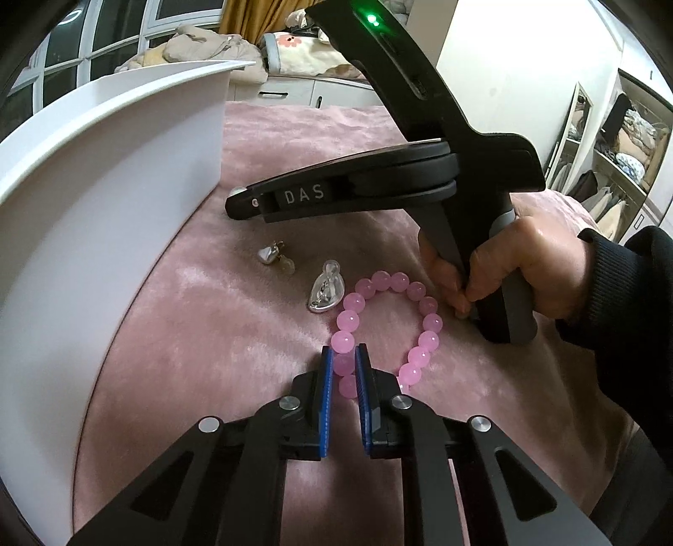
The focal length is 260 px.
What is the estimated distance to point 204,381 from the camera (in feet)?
0.295

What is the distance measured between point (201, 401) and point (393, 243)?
15.5 cm

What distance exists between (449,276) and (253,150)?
0.194m

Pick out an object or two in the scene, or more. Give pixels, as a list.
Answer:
- pink bead bracelet [387, 319]

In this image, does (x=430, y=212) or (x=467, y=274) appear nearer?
(x=430, y=212)

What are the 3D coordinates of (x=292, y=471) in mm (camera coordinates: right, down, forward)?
(-17, 68, 78)

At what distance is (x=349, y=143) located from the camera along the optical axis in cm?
24.6

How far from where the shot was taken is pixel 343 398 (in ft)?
0.356

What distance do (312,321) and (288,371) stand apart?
0.100ft

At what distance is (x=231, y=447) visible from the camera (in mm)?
63

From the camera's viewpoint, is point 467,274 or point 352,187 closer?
point 352,187

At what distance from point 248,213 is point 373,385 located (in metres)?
0.126

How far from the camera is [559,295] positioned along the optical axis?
10.0cm

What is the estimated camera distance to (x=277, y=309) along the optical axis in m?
0.126

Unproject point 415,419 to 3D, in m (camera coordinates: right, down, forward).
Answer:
(0.023, 0.040, 0.070)

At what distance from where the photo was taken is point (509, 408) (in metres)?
0.116

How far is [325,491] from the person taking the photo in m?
0.075

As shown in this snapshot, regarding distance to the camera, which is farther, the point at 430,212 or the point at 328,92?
the point at 328,92
